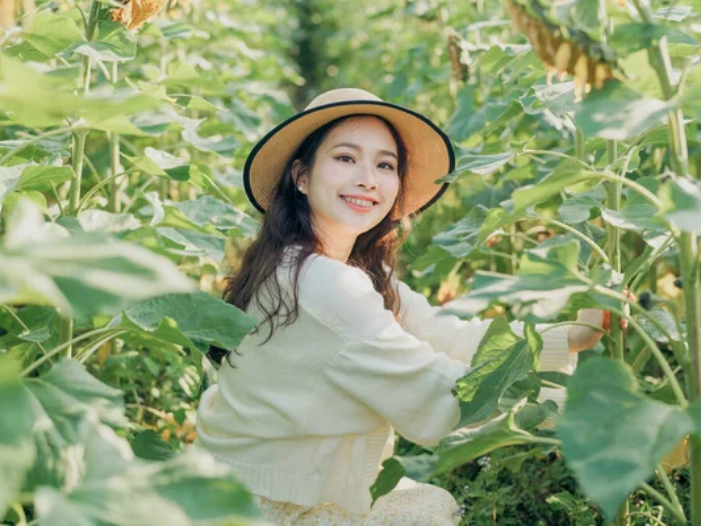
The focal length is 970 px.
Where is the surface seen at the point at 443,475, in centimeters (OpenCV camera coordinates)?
(24, 55, 251)

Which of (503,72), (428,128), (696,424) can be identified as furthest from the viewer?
(503,72)

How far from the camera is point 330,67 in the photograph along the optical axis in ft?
30.5

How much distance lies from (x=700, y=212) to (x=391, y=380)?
2.56 feet

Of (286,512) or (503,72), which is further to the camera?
(503,72)

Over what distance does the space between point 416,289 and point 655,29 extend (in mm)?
2360

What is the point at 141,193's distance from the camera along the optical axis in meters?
2.35

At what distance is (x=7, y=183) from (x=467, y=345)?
978mm

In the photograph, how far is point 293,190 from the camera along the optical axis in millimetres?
2225

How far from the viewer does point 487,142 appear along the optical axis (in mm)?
2740

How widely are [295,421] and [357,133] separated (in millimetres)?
657

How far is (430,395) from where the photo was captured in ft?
5.65

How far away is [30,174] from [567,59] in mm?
901

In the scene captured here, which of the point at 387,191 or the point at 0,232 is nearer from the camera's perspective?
the point at 387,191

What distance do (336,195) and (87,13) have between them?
662 millimetres

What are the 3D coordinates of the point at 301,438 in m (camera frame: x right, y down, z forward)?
(-0.09, 0.33, 1.84)

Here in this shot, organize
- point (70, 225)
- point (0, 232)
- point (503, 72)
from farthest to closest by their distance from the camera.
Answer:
point (503, 72) → point (0, 232) → point (70, 225)

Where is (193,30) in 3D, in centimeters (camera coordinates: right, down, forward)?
(-47, -70, 294)

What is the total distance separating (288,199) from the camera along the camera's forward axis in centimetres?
222

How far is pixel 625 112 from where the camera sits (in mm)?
1179

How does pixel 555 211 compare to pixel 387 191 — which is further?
pixel 555 211

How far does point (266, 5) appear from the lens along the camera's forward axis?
8.59m

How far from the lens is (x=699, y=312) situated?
4.25 ft
